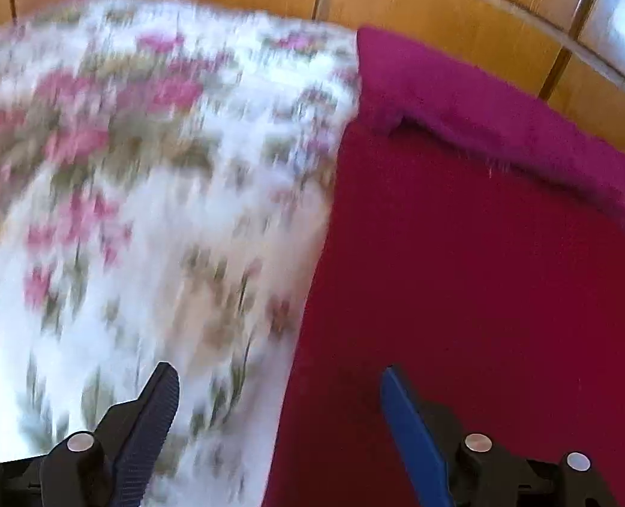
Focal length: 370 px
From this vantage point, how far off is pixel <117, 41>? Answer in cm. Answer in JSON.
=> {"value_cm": 30.7}
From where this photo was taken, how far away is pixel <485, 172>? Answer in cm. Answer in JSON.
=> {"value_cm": 25.7}
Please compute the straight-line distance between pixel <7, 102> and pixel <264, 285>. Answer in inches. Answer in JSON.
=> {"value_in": 11.1}
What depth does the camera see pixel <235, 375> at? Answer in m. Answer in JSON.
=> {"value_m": 0.129}
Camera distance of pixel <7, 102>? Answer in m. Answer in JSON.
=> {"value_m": 0.214}
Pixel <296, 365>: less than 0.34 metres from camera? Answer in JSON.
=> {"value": true}
